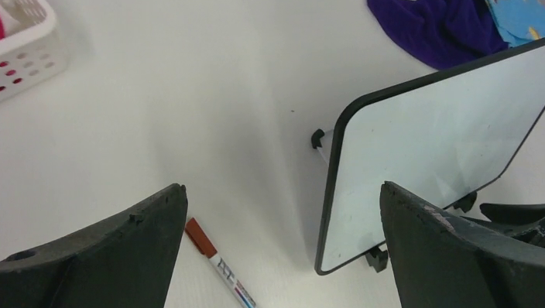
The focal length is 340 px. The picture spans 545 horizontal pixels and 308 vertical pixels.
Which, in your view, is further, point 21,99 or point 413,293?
point 21,99

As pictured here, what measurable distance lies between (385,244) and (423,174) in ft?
0.336

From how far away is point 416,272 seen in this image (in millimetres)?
104

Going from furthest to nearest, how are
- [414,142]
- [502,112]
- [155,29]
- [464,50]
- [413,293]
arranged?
[464,50]
[155,29]
[502,112]
[414,142]
[413,293]

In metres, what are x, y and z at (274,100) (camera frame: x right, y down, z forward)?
(0.003, -0.064, 0.402)

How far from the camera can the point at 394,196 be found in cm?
12.6

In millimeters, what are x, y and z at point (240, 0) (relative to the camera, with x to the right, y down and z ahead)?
(-41, -199, 431)

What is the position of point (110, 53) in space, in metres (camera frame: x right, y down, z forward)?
(-0.174, -0.108, 0.363)

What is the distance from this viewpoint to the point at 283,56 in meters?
0.425

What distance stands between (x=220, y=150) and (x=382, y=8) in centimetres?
32.6

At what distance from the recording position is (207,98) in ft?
1.242

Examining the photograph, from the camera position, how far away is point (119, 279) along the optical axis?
0.092m

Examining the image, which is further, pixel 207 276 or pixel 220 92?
pixel 220 92

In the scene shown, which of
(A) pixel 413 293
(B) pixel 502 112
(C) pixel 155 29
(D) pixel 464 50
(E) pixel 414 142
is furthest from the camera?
(D) pixel 464 50

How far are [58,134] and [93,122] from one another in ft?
0.104

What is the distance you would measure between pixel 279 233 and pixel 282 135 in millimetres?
111

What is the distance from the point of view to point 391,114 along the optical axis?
0.223 meters

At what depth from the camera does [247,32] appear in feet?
1.378

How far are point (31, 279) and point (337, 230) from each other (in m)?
0.250

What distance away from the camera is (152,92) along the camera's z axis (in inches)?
14.28

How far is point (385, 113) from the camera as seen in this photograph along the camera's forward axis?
0.720ft

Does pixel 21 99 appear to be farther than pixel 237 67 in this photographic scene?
No

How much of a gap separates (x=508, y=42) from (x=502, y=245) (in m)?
0.568
